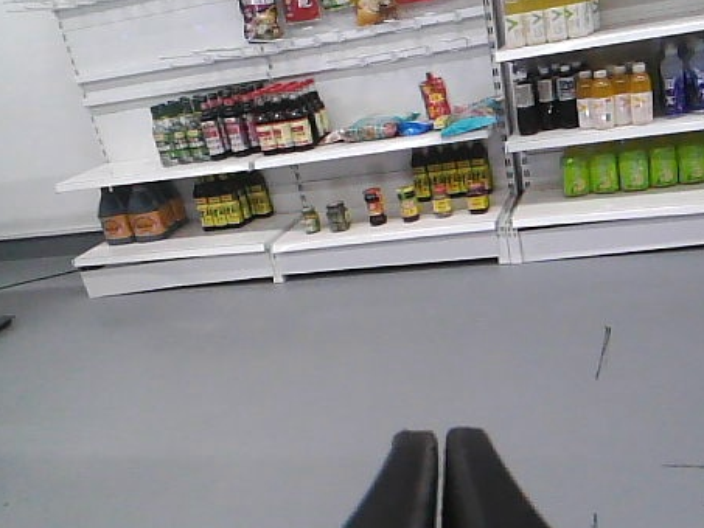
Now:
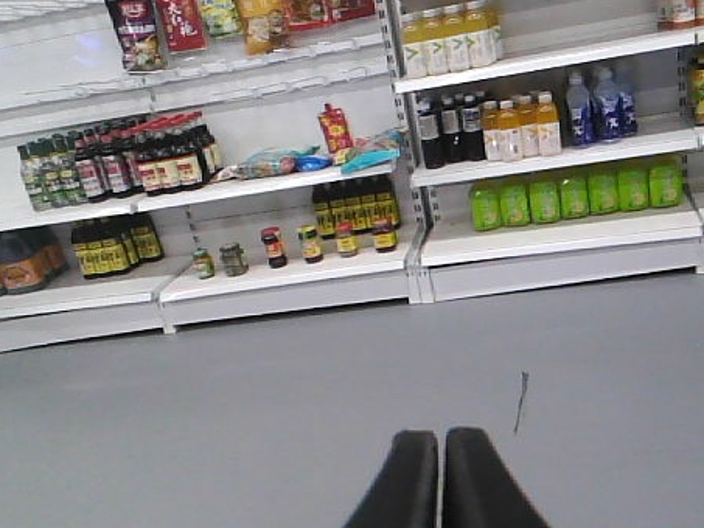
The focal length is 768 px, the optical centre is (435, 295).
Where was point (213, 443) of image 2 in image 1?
[321, 375]
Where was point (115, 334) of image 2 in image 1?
[230, 281]
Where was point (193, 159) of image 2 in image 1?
[305, 122]
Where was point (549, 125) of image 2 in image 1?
[642, 94]
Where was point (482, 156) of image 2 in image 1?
[575, 123]
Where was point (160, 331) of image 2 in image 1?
[270, 280]
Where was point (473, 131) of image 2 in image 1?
[567, 99]
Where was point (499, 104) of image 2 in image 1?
[594, 74]
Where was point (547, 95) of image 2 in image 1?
[641, 65]
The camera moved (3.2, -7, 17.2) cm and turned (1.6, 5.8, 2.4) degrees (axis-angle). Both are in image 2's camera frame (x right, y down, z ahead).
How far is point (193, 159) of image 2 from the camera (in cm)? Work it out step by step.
Match in image 1: (305, 122)
Lens distortion: small
With the camera's turn undone = (305, 122) rotated by (-1.6, -5.8, -2.4) degrees = (217, 148)
Disparity in x = 217 - 193 = 24 px
Pixels from centre = 217 - 435 = -218 px
Depth = (focal length * move right - pixels from centre * move ahead) / disparity = (768 * 3.2 - (-218) * 17.2) / 24 = (2457.6 - (-3749.6)) / 24 = 6207.2 / 24 = 258.6 cm
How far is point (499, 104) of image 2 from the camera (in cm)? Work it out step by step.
Match in image 1: (594, 74)
Lens distortion: small
With the camera's turn undone = (594, 74) rotated by (-1.6, -5.8, -2.4) degrees = (505, 95)
Disparity in y = 95 - 104 = -9 px, too small to triangulate
Estimated depth ≈ 241.2 cm
